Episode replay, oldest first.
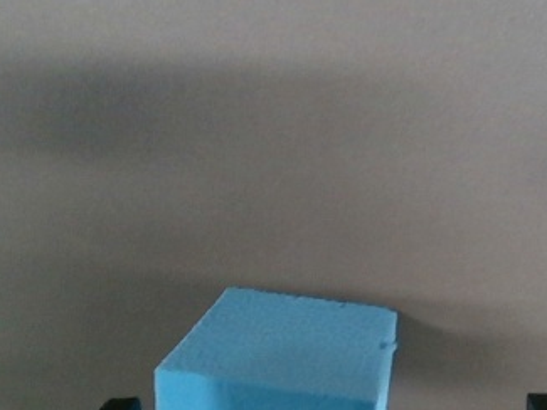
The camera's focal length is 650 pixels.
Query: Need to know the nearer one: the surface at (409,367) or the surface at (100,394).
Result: The surface at (409,367).
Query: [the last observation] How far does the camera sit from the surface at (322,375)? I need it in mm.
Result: I'd say 174 mm.
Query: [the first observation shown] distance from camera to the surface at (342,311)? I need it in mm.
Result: Close to 213 mm.
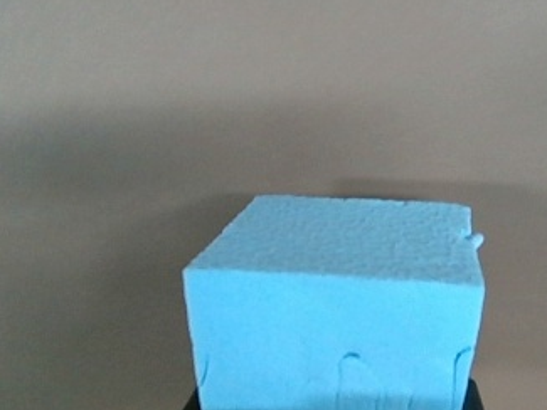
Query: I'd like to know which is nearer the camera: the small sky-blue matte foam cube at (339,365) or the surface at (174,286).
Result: The small sky-blue matte foam cube at (339,365).
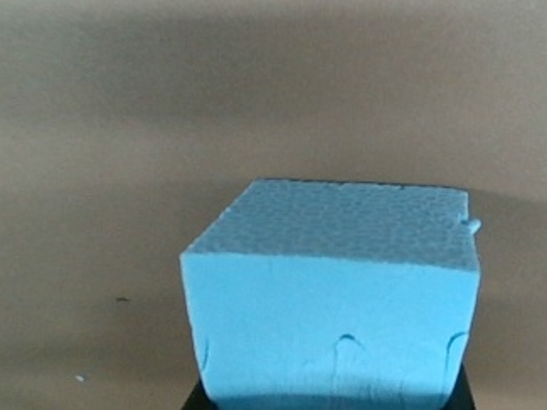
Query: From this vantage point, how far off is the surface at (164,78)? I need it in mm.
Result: Its depth is about 178 mm.
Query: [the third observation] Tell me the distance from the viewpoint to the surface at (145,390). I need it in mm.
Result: It's about 215 mm away.
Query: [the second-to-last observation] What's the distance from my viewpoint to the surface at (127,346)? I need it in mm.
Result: I'd estimate 256 mm.
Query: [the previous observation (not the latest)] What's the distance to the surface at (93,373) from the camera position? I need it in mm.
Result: That's 262 mm.
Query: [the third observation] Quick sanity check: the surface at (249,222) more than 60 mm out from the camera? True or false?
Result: true
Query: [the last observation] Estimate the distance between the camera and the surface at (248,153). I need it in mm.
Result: 180 mm.
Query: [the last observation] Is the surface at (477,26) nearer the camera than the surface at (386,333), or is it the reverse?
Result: The nearer one is the surface at (386,333).
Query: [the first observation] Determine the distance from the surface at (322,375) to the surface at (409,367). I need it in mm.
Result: Estimated: 59 mm.
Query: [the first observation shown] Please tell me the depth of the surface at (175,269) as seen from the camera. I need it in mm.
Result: Roughly 236 mm from the viewpoint.
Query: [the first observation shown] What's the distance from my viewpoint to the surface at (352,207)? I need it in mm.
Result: I'd estimate 213 mm.
